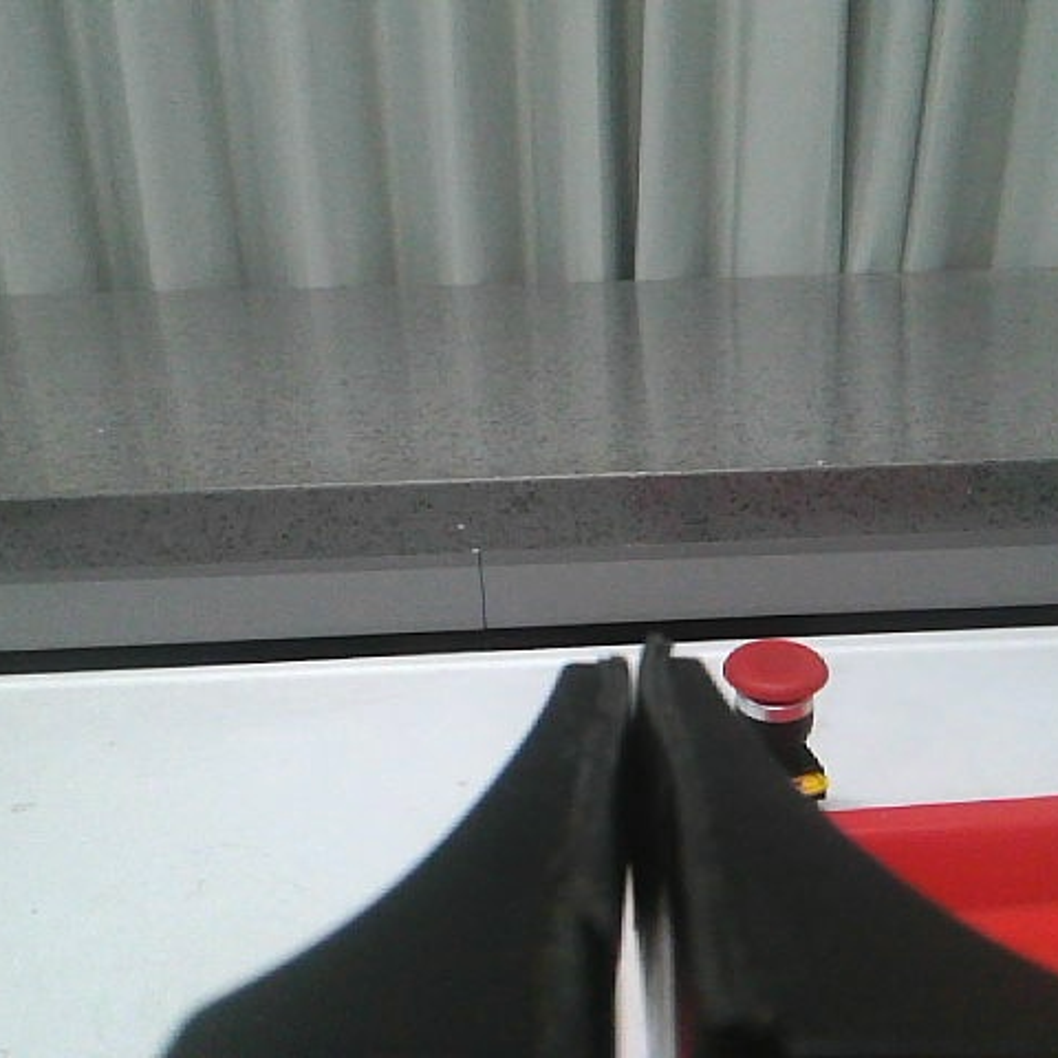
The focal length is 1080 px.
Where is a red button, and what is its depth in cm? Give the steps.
Location: (772, 671)
Opposite edges: (724, 672), (827, 672)
Apparent size = 827 - 724 = 103 px
Physical size ≈ 3.8 cm
Distance = focal length · physical size / apparent size = 1080 · 3.8 / 103 = 39.8 cm
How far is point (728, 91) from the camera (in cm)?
99.4
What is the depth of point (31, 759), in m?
0.49
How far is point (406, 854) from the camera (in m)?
0.42
